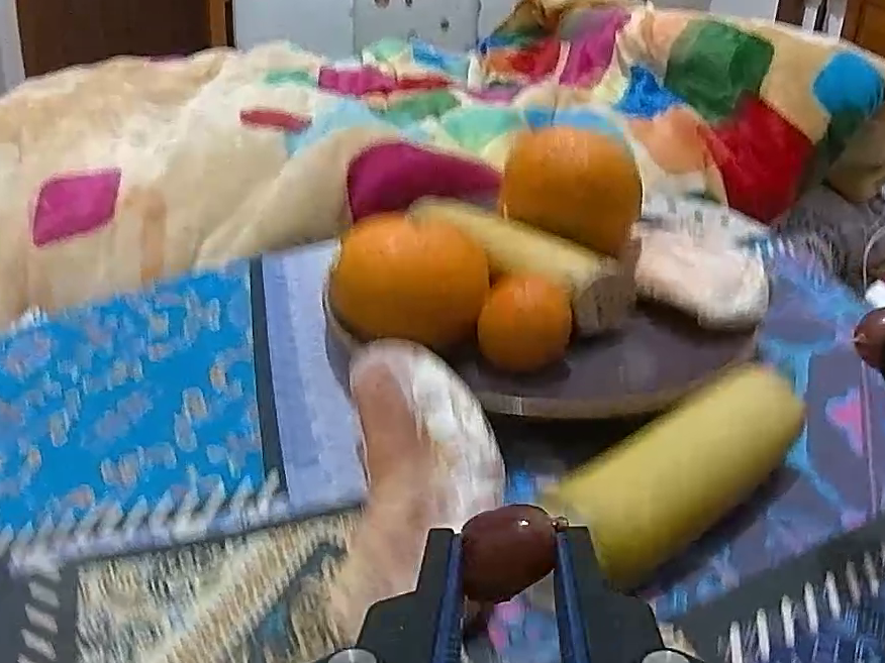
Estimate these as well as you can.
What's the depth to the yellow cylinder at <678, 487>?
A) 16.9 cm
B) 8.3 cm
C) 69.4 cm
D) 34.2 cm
A)
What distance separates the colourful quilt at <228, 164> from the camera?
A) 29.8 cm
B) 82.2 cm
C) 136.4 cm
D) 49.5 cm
D)
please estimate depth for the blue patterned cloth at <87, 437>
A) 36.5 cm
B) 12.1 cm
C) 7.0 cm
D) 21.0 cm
D)
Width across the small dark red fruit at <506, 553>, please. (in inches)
0.7 in
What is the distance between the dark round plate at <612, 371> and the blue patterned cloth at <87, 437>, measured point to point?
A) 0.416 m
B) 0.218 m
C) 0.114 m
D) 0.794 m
B)
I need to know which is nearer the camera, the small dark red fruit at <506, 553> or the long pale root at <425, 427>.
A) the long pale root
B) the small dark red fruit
B)
